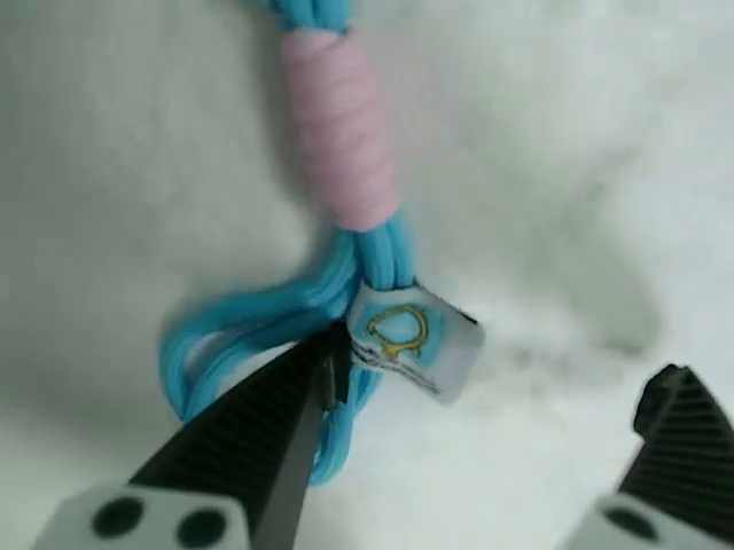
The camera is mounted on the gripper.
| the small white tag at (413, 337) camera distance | 0.14 meters |
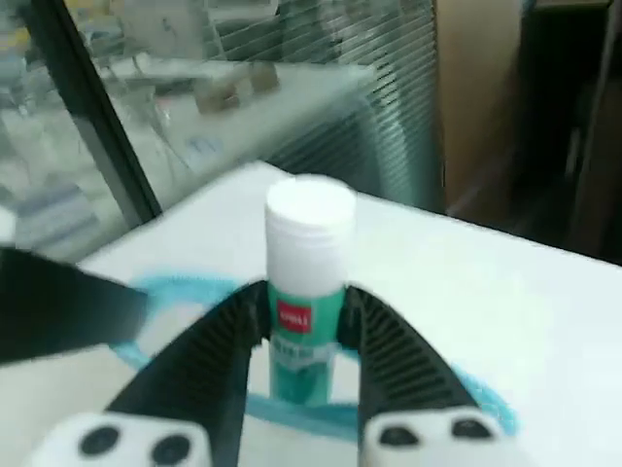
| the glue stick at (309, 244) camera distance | 0.12 meters |
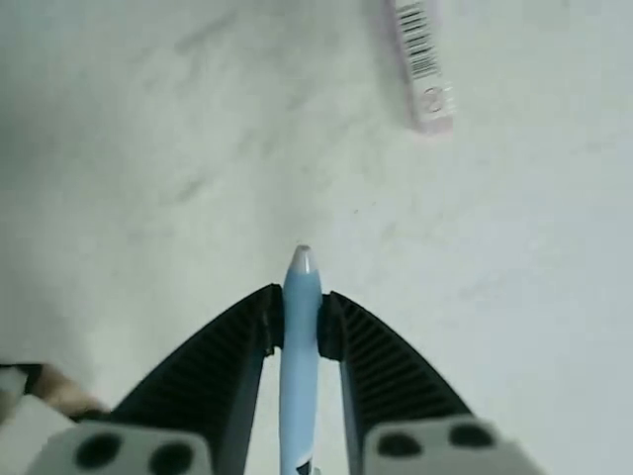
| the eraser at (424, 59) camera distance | 0.19 meters |
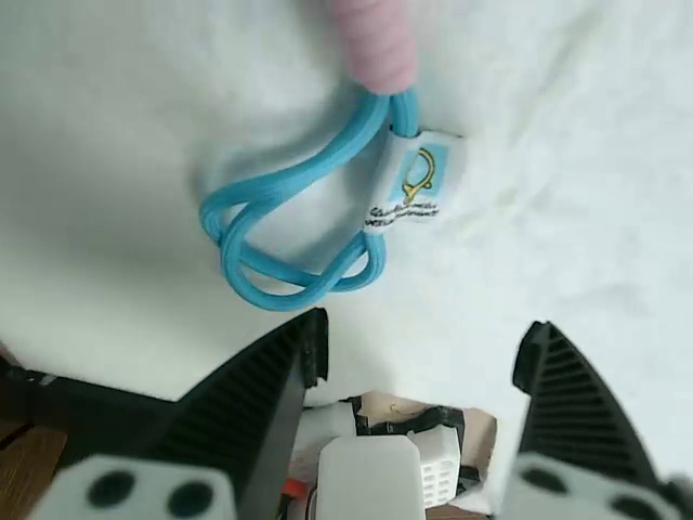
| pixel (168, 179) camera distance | 0.16 meters |
